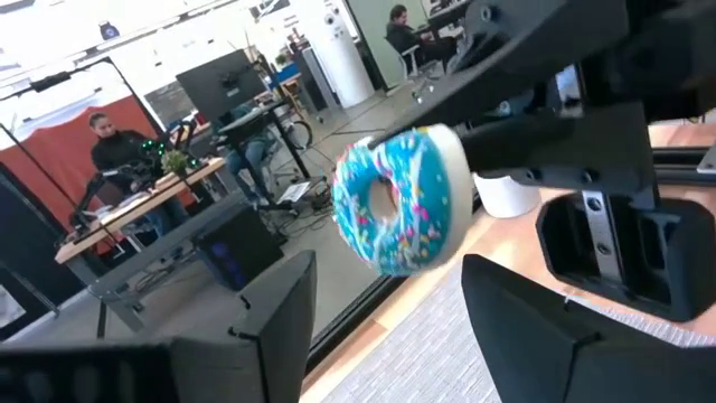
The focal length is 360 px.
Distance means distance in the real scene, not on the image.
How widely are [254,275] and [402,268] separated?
2989 mm

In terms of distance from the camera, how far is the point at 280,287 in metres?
0.079

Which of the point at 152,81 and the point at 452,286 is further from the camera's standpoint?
the point at 152,81

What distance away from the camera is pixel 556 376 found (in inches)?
2.59

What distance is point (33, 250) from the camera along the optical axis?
318.4cm

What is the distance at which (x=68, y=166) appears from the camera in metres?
3.044

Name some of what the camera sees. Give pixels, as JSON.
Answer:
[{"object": "blue sprinkled donut", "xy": [392, 207]}]

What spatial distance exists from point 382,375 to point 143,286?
3.721 metres

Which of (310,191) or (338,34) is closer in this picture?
(310,191)

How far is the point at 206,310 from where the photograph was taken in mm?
2757

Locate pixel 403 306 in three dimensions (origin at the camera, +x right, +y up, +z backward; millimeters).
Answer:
(66, -158, -567)

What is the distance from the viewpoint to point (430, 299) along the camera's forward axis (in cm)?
55.5

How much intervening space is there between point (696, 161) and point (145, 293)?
3920 millimetres

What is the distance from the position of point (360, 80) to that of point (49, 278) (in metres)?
4.043

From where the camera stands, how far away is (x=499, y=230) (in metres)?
0.632

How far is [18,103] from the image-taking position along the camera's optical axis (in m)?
3.047

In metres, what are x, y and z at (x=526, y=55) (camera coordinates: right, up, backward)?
(0.050, 0.046, -0.109)

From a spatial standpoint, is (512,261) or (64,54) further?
(64,54)
